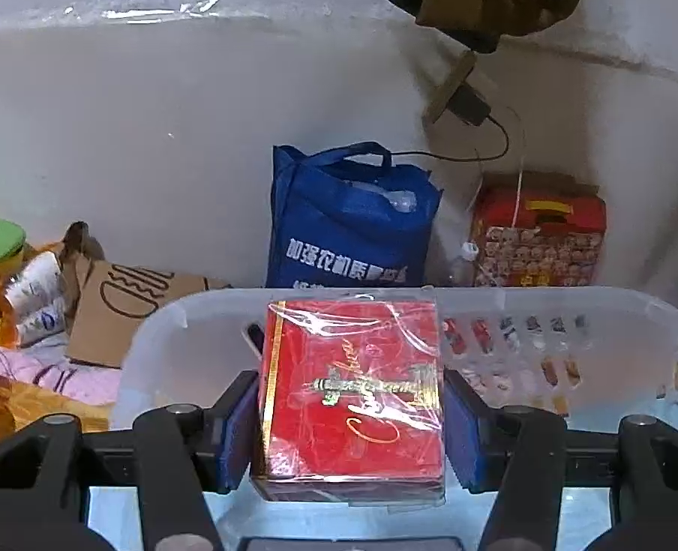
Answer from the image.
What's the camera depth reading for the red box at 352,393? In this image, the depth of the red box at 352,393 is roughly 13.3 centimeters.
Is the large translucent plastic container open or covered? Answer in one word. Open
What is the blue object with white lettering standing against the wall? A carry bag
From the pale basket at 611,306, how far is the red box at 352,393? The pale basket at 611,306 and the red box at 352,393 sit about 22.0 centimeters from each other.
The spot at 127,187 and the pale basket at 611,306: which of them is farther from the lens? Comparing how far the spot at 127,187 and the pale basket at 611,306 are from the camera, the farther is the spot at 127,187.
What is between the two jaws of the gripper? A red box with gold writing is between the gripper's jaws.
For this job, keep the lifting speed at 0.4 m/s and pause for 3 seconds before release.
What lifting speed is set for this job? 0.4 m/s
